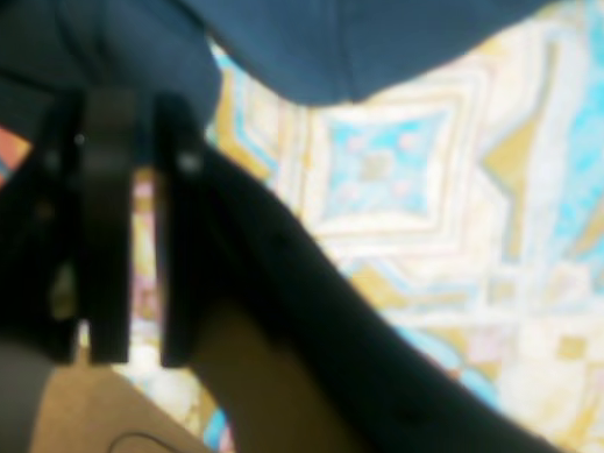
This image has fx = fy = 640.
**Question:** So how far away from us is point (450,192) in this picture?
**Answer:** 0.183 metres

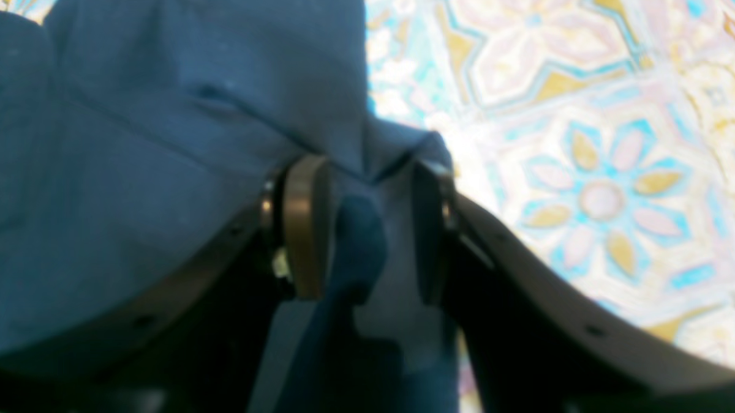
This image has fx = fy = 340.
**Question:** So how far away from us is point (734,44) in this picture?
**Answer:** 0.140 metres

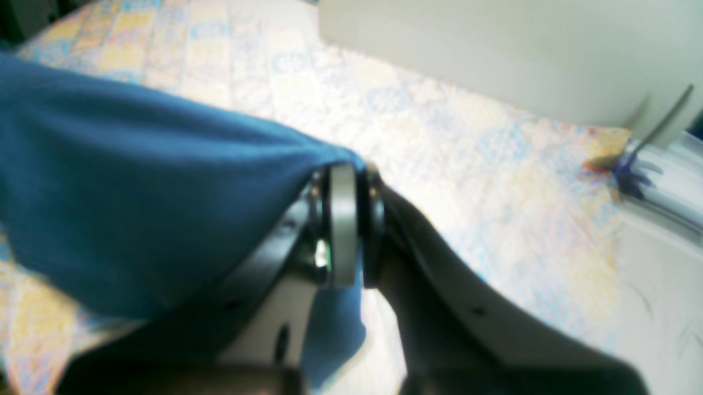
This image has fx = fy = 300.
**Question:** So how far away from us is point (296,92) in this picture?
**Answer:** 0.609 metres

